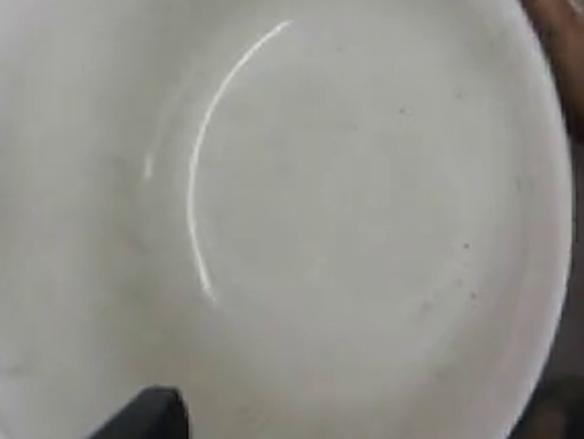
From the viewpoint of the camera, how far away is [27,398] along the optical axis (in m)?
0.202

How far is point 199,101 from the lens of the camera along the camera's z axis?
23.1cm

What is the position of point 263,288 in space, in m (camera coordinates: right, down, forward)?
(-0.006, 0.015, 0.226)

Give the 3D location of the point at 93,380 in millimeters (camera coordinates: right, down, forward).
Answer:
(-41, 33, 211)

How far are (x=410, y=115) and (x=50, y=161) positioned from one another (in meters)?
0.076

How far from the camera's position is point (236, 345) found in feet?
0.729

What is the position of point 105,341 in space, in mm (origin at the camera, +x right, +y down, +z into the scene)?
(-39, 26, 216)

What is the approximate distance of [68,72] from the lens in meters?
0.211

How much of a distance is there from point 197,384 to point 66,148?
2.25 inches

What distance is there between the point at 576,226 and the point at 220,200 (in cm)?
8.1

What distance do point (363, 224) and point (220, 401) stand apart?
4.8cm

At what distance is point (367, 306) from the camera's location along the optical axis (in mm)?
215

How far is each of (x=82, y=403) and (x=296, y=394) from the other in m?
0.044

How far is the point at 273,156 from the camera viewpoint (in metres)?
0.229

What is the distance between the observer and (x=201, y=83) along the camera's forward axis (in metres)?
0.227

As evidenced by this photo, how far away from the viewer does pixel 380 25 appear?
0.200 meters

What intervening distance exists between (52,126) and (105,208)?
0.87 inches

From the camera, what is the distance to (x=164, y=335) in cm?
22.2
